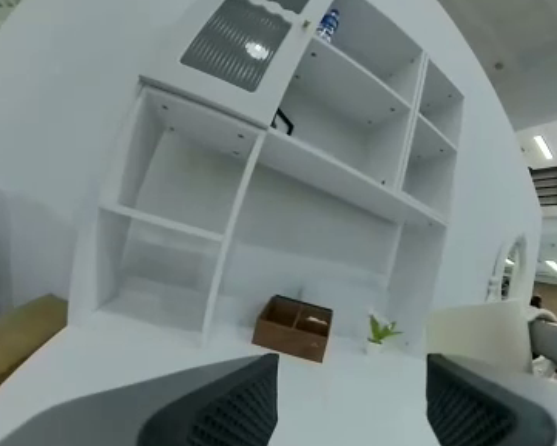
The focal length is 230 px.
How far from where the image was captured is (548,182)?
246.9 centimetres

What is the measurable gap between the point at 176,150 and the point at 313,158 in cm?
42.4

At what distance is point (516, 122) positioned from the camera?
287.2 centimetres

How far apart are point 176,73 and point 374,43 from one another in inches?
29.73

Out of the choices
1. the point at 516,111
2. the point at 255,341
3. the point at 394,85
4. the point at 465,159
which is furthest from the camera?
the point at 516,111

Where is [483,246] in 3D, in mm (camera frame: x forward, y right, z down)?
(1074, 1256, 124)

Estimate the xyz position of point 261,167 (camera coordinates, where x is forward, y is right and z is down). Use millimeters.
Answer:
(801, -60, -186)

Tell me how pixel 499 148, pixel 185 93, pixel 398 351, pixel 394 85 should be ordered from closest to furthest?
pixel 185 93, pixel 398 351, pixel 394 85, pixel 499 148

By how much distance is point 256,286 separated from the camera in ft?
2.57

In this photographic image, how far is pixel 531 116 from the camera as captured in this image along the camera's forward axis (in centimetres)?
256.9

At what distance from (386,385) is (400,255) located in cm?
58.7

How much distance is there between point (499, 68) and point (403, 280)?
18.321 ft

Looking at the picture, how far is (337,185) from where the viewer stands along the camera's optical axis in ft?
2.42

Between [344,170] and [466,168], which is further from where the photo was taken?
[466,168]

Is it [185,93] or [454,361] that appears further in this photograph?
[185,93]

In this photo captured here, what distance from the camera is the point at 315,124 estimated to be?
2.717ft

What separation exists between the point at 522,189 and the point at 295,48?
6.985 feet

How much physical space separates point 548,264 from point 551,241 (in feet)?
4.11

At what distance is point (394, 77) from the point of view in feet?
2.71

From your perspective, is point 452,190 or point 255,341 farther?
point 452,190

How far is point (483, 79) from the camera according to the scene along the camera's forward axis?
1.18 meters

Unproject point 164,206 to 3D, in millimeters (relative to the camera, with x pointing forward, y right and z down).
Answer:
(713, -344, -53)

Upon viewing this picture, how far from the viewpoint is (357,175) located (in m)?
0.60
